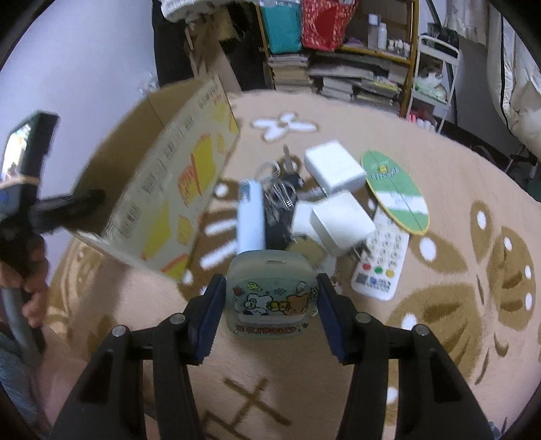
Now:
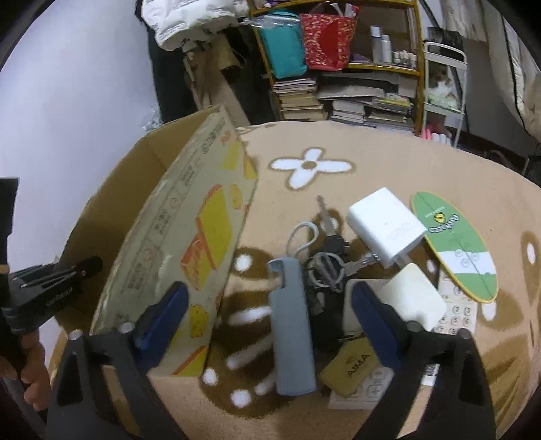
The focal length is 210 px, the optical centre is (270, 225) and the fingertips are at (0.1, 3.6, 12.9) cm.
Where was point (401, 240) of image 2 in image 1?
[341, 176]
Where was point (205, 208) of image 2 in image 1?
[197, 148]
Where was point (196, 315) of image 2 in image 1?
[183, 226]
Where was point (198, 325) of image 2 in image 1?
[184, 234]
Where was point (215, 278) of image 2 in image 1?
[200, 201]
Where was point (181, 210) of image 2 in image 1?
[182, 145]
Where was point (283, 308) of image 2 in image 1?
[246, 216]
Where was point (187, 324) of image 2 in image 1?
[176, 230]
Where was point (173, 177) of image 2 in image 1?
[179, 121]
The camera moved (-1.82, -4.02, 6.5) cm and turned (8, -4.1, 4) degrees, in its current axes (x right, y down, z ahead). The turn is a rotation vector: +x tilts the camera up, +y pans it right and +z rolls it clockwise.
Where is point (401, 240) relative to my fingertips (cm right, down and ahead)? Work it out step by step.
Match in image 1: (341, 176)
Lens distortion: too large to triangulate
Depth by eye ~ 14.8 cm
Right of the camera ~ 10.9 cm
Down from the camera ~ 1.3 cm
From the fingertips = (right, down, depth) - fingertips = (10.9, 1.3, 14.8) - (0.1, 3.6, 12.9) = (10.8, -2.3, 1.9) cm
Between the fingers? no
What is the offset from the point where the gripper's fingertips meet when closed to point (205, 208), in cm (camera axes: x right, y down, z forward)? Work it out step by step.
Match in image 1: (197, 148)
Lens distortion: too large to triangulate
Depth by eye ~ 16.0 cm
Right of the camera ~ -5.2 cm
Down from the camera ~ -1.3 cm
From the fingertips = (right, down, depth) - fingertips = (-5.2, -1.3, 16.0) - (0.1, 3.6, 12.9) = (-5.3, -4.9, 3.1) cm
Between the fingers? no
